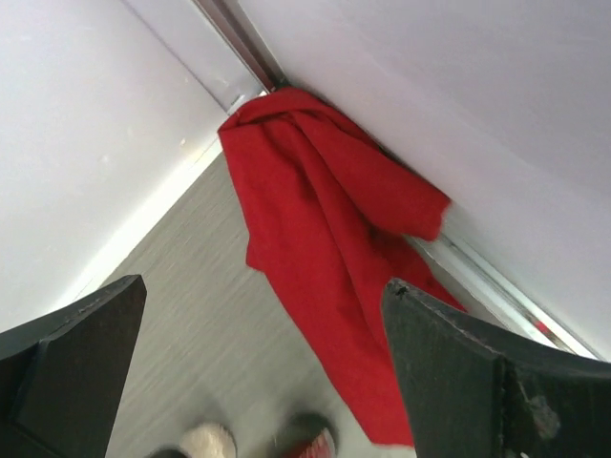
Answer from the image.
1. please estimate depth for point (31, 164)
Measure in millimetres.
388 mm.
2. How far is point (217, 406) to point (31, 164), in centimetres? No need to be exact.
34 cm.
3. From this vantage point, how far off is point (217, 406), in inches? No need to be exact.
19 in.
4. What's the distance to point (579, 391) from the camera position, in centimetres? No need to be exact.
6 cm.
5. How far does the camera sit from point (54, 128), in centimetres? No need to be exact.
38 cm.
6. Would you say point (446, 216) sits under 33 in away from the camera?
Yes.
